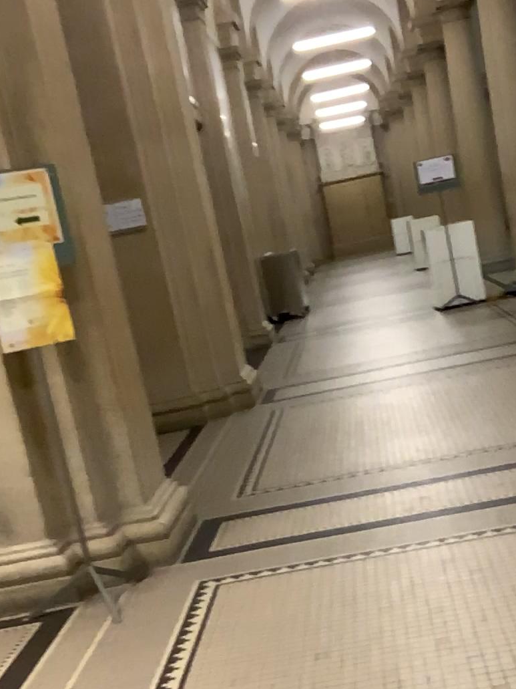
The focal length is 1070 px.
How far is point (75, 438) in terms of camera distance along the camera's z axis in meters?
4.84

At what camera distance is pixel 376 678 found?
3165 mm

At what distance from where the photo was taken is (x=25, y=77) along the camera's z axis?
186 inches

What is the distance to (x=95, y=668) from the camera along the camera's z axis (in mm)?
3743

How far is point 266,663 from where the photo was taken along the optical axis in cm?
346

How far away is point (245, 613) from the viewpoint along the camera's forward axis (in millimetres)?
3957

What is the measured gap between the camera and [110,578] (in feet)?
15.5

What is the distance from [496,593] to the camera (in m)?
3.64

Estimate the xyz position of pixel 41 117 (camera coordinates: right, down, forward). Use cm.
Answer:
(-93, -97, 475)

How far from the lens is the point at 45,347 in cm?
471
